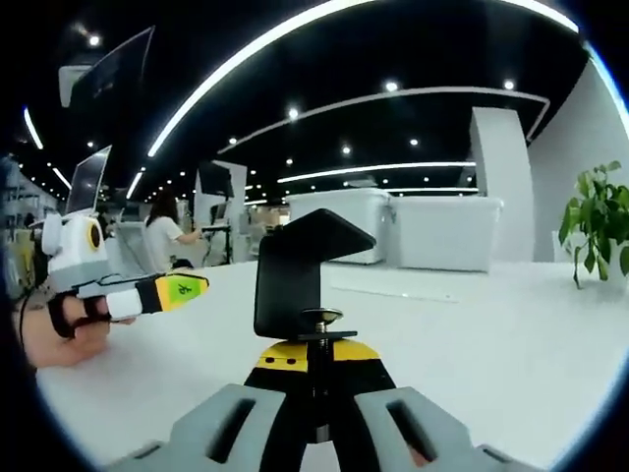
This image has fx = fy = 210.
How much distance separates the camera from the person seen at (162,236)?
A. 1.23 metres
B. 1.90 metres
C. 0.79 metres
A. 1.23 metres
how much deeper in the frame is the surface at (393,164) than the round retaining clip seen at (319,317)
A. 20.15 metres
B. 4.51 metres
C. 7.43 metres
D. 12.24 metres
B. 4.51 metres
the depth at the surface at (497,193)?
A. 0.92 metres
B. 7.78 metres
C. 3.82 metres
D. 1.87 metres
D. 1.87 metres
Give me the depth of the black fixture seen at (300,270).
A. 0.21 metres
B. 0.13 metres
B. 0.13 metres
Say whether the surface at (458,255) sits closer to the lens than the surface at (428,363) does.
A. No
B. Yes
A. No
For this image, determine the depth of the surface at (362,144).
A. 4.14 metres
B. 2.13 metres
A. 4.14 metres
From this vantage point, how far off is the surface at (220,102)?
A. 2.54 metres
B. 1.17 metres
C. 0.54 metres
A. 2.54 metres
